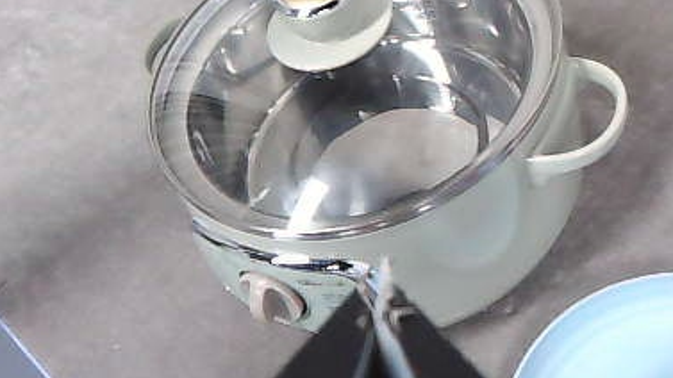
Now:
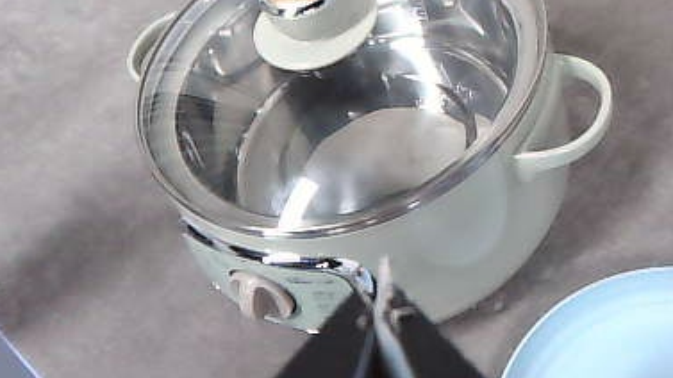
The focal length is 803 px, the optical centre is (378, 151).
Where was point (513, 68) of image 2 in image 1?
[527, 71]
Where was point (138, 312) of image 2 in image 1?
[147, 311]
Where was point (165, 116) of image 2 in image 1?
[176, 115]
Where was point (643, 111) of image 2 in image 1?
[656, 115]
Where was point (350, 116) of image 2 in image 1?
[361, 117]
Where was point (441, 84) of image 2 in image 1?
[453, 85]
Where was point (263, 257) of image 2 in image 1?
[273, 258]
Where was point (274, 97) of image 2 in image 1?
[285, 97]
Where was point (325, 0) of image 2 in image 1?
[339, 1]
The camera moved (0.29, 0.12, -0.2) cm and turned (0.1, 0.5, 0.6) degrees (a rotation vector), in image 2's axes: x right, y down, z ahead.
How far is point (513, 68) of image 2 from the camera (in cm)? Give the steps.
Same point in image 1: (527, 71)
Lens distortion: small
With the camera's turn undone = (527, 71) rotated by (-0.1, -0.5, -0.6) degrees = (519, 71)
Disparity in x = 519 - 513 = 6 px, too small to triangulate
Depth ≈ 44.2 cm
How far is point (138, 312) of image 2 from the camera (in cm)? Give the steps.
Same point in image 1: (147, 311)
Lens distortion: small
With the camera's turn undone = (147, 311) rotated by (-0.1, -0.5, -0.6) degrees = (141, 315)
Disparity in x = 141 - 138 = 3 px, too small to triangulate
Depth ≈ 55.2 cm
